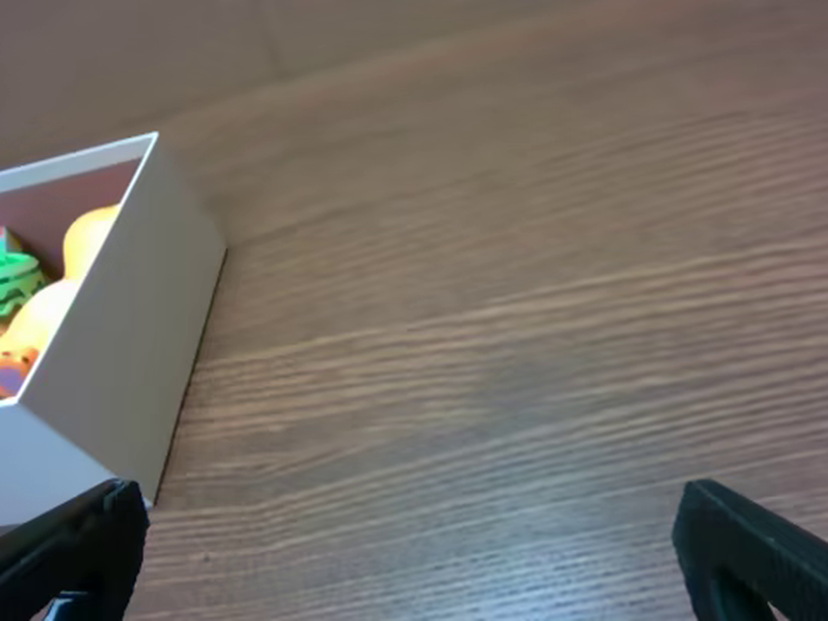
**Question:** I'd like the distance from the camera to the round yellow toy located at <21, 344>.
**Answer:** 26.1 cm

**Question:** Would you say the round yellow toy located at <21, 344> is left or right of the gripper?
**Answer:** Left

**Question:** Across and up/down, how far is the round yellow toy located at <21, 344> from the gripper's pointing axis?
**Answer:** 18.0 cm left, 5.3 cm down

